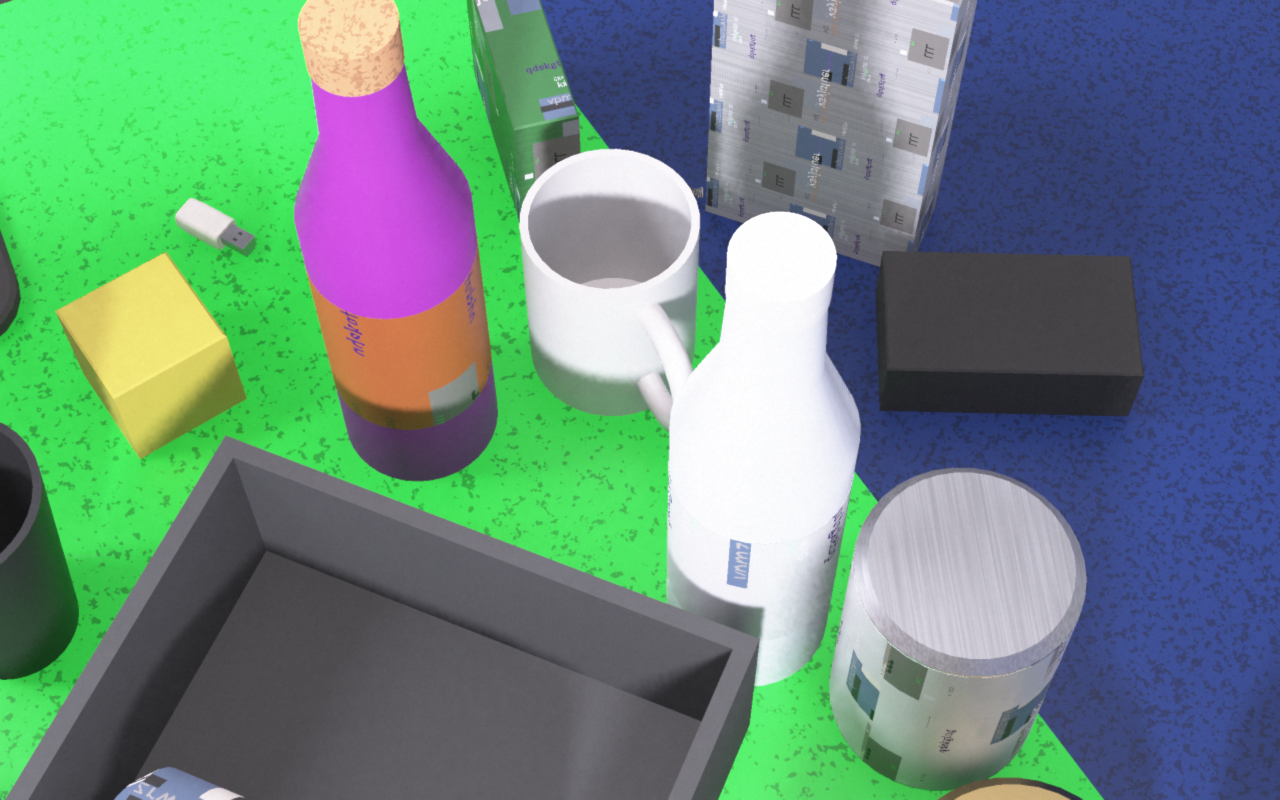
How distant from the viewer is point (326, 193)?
0.656 m

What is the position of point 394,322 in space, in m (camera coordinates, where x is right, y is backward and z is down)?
(-0.083, -0.693, -0.026)

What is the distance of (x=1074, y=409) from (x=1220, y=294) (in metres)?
0.088

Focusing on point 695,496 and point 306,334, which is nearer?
point 695,496

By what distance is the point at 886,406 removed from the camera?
80.3 cm

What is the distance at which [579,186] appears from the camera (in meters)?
0.776

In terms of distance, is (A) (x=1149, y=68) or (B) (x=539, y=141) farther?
(A) (x=1149, y=68)

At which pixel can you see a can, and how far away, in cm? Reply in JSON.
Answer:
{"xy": [953, 626], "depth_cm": 63.8}

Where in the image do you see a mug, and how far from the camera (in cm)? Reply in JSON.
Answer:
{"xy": [611, 246], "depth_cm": 81.4}

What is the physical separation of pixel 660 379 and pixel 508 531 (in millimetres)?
82

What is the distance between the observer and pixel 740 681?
66.6 centimetres

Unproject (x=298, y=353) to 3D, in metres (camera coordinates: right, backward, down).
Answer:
(-0.137, -0.820, -0.019)

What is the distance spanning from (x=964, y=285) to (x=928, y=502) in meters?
0.162

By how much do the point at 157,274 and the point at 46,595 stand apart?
0.451 feet

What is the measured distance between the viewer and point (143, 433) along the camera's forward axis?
78.3 cm

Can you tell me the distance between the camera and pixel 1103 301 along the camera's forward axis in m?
0.794

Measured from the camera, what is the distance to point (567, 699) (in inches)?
29.15

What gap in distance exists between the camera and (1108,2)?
915mm

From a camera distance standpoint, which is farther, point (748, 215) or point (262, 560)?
point (748, 215)
